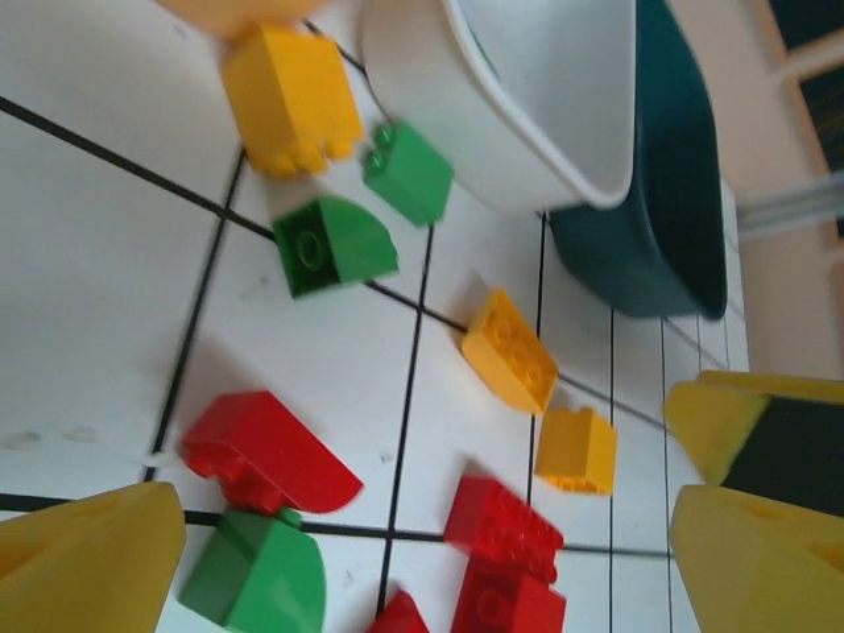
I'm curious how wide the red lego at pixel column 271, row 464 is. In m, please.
roughly 0.046 m

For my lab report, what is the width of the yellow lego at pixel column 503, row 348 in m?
roughly 0.036 m

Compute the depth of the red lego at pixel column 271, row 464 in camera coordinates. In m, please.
roughly 0.148 m

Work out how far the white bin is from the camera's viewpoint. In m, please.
roughly 0.219 m

